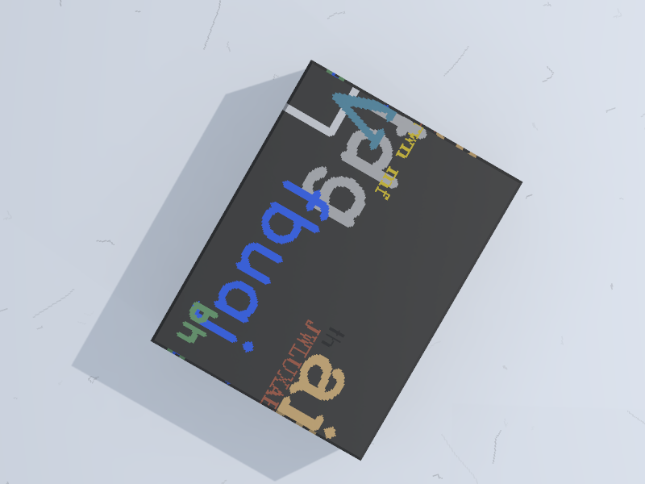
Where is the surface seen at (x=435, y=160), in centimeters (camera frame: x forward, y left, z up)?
(37.0, -2.9, 2.1)

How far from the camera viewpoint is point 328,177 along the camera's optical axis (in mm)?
370

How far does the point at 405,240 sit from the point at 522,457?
0.076 m

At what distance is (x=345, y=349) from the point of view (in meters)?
0.372

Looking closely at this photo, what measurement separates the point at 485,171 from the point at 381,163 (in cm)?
2.6

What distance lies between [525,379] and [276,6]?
0.402ft

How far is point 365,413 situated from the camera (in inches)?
14.69

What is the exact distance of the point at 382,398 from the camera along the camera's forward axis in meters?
0.373

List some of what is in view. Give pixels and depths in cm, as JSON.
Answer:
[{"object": "box", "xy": [336, 260], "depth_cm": 37.1}]

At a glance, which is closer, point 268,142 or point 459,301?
point 268,142

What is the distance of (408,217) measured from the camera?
1.215ft

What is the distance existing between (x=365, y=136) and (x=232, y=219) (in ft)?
0.130

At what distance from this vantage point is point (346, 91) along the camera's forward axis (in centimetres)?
36.9

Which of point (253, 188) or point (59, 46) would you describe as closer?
point (253, 188)

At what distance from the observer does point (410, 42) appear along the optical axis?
1.302 feet

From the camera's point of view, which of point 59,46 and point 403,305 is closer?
point 403,305

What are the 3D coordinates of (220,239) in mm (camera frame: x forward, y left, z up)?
(371, 26, 1)

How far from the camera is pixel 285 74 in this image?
0.397 metres
